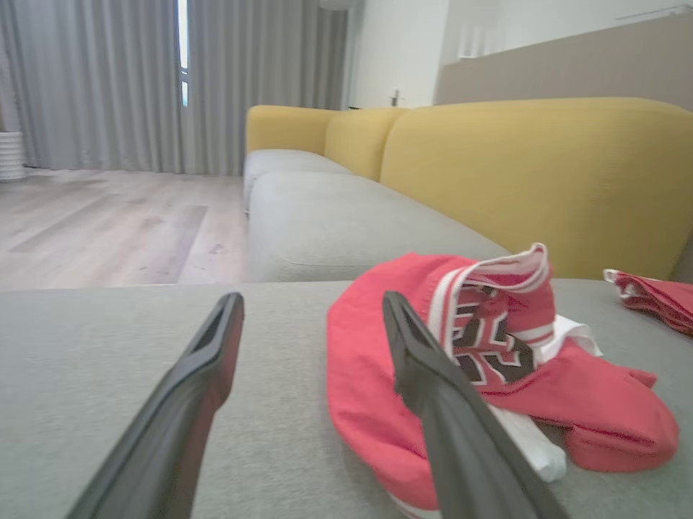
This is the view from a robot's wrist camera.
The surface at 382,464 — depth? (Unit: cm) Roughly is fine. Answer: 18 cm
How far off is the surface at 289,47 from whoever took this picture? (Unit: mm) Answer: 3329 mm
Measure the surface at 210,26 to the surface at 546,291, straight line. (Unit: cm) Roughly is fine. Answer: 379 cm
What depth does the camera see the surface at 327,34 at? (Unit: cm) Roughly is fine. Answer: 338 cm
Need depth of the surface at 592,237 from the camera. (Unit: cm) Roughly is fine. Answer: 74 cm
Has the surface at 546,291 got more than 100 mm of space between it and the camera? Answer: yes
